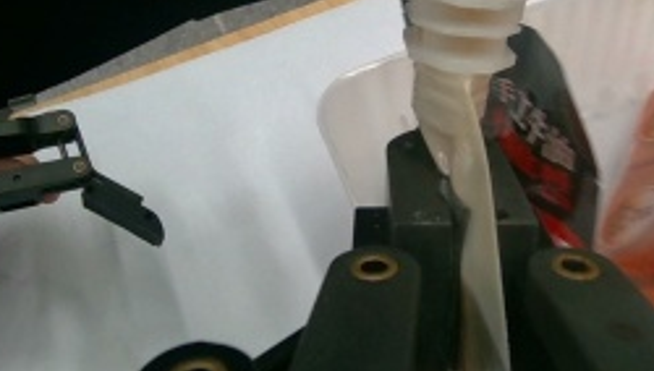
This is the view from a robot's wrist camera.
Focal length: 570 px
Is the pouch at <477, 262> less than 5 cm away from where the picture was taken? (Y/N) N
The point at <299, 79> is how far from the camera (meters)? ~0.388 m
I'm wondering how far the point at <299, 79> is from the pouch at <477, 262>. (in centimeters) ~32.2 cm
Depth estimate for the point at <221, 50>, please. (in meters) ~0.421 m
